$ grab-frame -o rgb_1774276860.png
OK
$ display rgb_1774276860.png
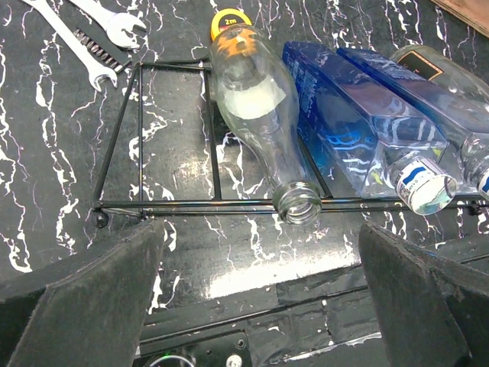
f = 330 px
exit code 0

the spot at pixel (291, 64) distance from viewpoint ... 40.8 cm
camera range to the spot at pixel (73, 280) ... 8.3 cm
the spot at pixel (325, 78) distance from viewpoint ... 32.0 cm
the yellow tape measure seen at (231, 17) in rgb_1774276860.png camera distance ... 45.0 cm
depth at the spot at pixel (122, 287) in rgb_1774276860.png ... 10.9 cm
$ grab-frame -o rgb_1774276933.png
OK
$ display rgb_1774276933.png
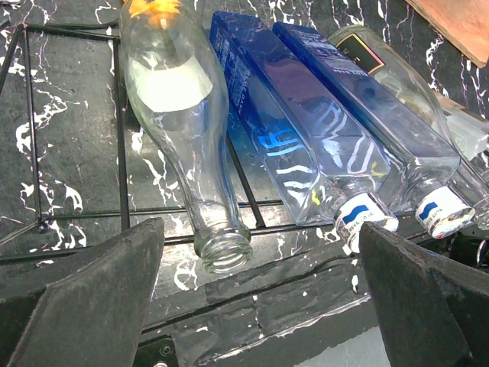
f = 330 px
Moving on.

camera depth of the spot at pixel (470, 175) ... 28.0 cm
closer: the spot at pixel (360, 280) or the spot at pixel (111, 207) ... The spot at pixel (111, 207)
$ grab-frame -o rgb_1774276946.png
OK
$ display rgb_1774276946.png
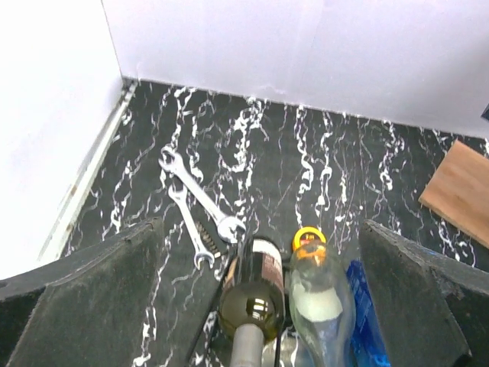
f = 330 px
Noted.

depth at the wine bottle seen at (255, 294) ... 35.2 cm
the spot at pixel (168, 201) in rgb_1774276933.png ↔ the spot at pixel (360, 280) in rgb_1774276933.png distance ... 32.0 cm
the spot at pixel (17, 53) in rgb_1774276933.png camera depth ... 34.2 cm
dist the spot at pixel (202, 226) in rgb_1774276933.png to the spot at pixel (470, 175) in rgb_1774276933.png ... 24.5 cm
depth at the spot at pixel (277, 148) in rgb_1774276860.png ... 25.6 cm
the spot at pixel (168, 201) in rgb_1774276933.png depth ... 39.7 cm
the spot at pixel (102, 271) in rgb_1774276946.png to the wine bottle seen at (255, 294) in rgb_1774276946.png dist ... 27.7 cm
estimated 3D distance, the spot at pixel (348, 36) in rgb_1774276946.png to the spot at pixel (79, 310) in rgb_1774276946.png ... 67.4 cm
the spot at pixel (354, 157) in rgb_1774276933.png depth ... 21.0 cm
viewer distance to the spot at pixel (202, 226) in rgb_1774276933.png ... 18.7 cm
